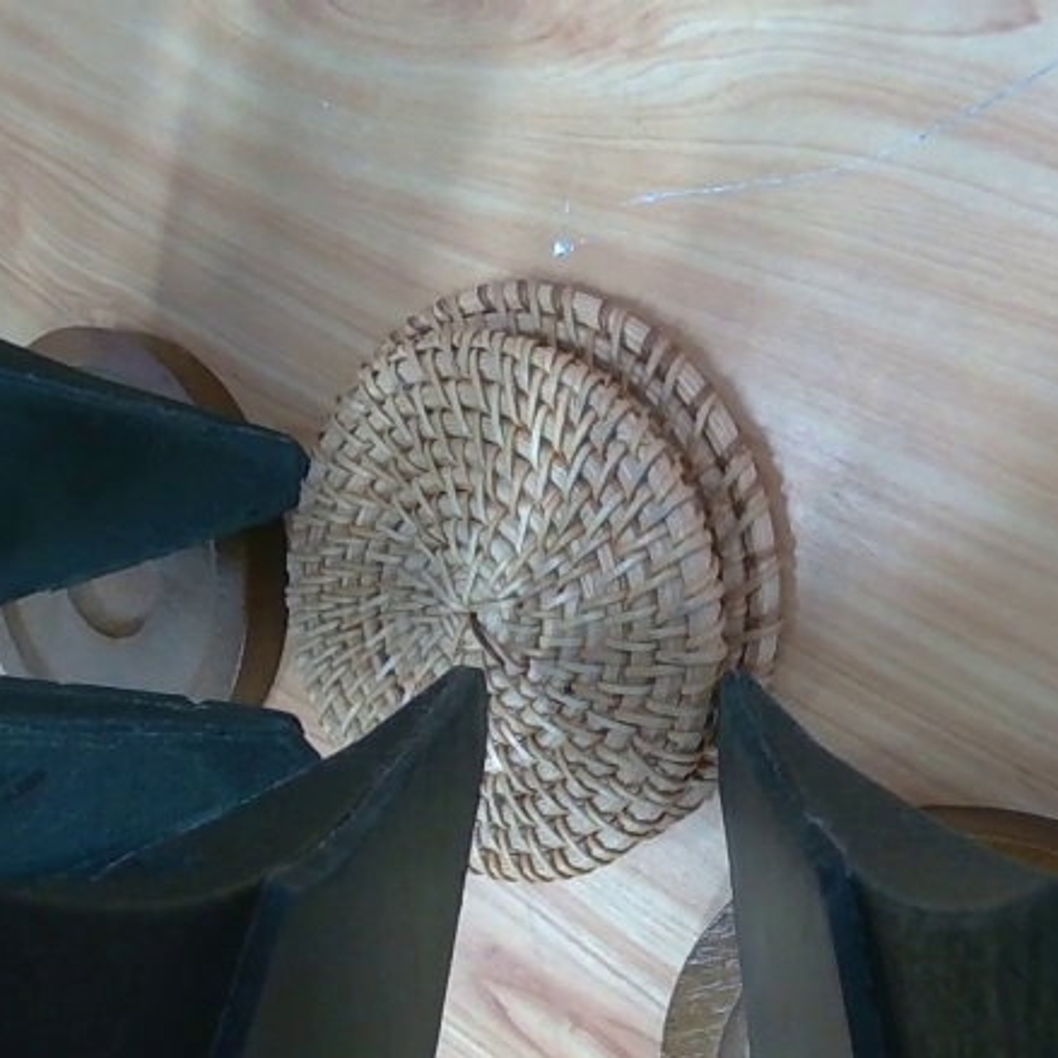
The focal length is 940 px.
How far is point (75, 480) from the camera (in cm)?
17.7
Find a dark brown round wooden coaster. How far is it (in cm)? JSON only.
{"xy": [194, 620], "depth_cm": 21.4}
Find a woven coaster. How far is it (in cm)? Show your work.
Pixel: (497, 519)
Edge pixels: (508, 333), (508, 878)
Span in the image = 878 - 333 = 545 px
True span ≈ 9.9 cm
Depth = focal length · true span / span in the image = 940 · 9.9 / 545 = 17.1 cm
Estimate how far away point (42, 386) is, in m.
0.164
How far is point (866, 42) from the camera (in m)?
0.137
